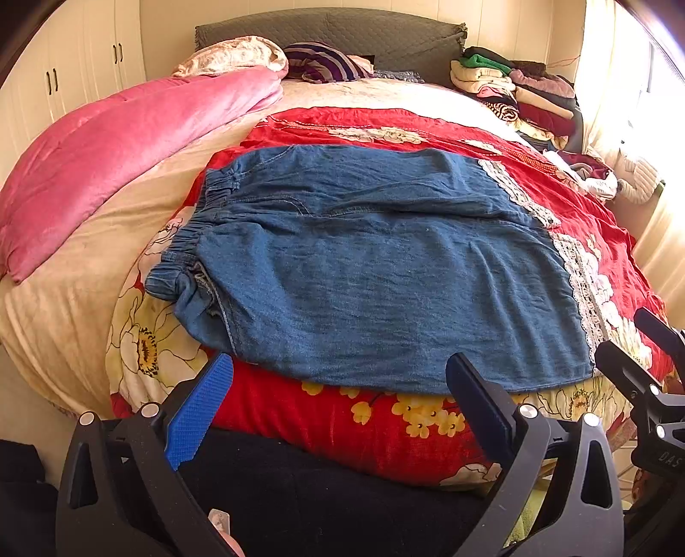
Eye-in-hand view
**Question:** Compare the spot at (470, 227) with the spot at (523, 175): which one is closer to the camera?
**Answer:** the spot at (470, 227)

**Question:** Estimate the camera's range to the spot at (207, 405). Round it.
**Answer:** approximately 8 cm

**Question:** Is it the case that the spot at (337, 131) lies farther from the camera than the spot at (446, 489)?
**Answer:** yes

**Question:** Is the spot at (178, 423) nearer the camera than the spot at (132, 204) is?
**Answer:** yes

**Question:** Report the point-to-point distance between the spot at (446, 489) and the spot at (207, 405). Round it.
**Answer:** approximately 21 cm

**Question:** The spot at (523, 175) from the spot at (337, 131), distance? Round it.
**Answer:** approximately 40 cm

